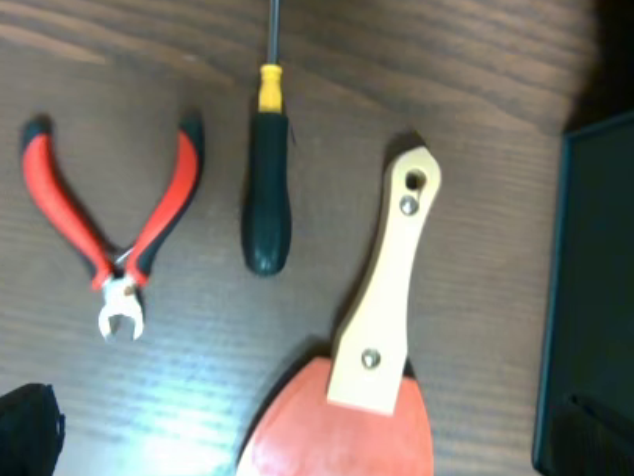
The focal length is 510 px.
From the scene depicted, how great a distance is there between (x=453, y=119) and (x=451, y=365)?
0.130m

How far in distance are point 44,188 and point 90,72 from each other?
0.203 feet

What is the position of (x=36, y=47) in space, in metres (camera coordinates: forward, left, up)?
(0.242, 0.136, 0.092)

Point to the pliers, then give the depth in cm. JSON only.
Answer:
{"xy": [122, 290], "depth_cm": 23.8}

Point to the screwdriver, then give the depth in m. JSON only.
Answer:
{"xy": [266, 174], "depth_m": 0.238}

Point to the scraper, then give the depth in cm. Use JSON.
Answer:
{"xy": [363, 378], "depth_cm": 24.6}

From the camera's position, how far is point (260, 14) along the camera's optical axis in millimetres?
256

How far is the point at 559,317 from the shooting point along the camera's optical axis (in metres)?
0.268

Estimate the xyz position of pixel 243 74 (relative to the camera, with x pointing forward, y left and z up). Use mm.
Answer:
(255, 37, 82)

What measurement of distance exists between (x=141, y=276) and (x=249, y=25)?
13.6cm

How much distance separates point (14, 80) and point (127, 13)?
6.3 centimetres

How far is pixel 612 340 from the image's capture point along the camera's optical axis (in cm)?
22.5

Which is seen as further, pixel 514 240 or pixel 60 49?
pixel 514 240

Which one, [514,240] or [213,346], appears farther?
[514,240]

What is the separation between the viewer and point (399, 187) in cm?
24.9

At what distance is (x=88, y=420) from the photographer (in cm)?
24.5

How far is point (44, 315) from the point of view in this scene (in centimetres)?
24.3

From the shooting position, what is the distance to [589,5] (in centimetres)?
27.9

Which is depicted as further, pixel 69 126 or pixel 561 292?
pixel 561 292

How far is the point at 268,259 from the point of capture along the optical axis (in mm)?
238

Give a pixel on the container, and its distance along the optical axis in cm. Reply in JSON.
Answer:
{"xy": [611, 299], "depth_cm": 22.9}
